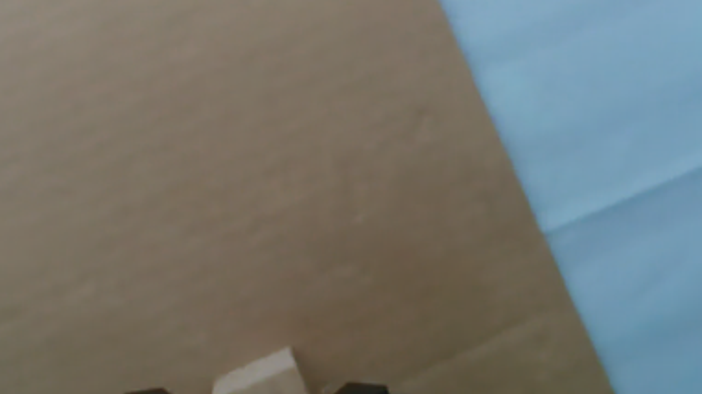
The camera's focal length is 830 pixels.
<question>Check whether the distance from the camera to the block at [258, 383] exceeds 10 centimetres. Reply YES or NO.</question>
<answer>YES</answer>
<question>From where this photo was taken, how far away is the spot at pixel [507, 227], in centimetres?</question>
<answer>30.8 centimetres</answer>
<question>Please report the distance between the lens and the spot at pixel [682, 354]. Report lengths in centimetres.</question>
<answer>32.1 centimetres</answer>
